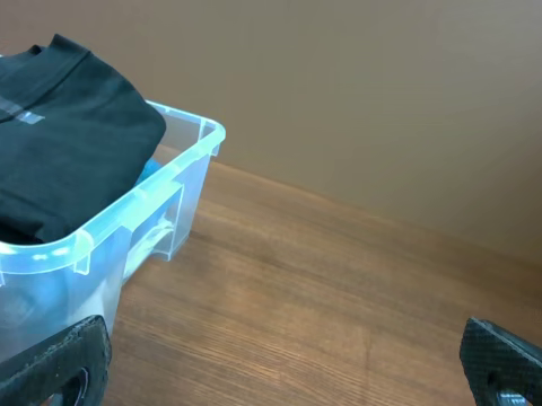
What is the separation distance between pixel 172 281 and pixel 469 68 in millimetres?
481

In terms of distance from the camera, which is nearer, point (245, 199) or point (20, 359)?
point (20, 359)

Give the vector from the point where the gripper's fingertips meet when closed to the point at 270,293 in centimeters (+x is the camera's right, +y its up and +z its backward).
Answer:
(-0.6, -6.2, -29.4)

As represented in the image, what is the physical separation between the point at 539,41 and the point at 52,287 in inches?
23.72

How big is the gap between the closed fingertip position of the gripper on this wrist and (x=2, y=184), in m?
0.207

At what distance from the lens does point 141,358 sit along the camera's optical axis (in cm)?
29.1

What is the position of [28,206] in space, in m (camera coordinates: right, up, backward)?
(-0.135, -0.002, -0.212)

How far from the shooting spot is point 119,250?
0.838ft

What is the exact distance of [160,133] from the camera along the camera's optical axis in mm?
385

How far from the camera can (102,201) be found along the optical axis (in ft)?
0.834

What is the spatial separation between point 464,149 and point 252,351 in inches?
17.38

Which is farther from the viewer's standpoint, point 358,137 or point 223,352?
point 358,137

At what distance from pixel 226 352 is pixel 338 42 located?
0.439 meters

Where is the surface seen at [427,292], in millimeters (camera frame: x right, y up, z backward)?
(201, -115, -457)

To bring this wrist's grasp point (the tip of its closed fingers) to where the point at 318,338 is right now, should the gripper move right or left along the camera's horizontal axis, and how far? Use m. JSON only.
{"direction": "right", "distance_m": 0.040}

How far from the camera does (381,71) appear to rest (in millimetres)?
527

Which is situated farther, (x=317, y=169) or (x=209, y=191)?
(x=317, y=169)

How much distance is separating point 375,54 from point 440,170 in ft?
0.687

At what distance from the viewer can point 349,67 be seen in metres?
0.535

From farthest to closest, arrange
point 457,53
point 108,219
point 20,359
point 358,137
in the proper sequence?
point 358,137 > point 457,53 > point 108,219 > point 20,359

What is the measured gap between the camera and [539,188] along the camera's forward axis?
1.782 ft

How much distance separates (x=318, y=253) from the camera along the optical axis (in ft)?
1.565

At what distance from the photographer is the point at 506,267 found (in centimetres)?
56.6

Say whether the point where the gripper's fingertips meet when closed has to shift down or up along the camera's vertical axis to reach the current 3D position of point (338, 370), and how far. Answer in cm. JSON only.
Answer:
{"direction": "down", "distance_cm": 11.5}

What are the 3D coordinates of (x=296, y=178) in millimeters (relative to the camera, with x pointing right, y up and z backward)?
(45, 42, -633)

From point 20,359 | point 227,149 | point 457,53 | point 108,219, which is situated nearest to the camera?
point 20,359
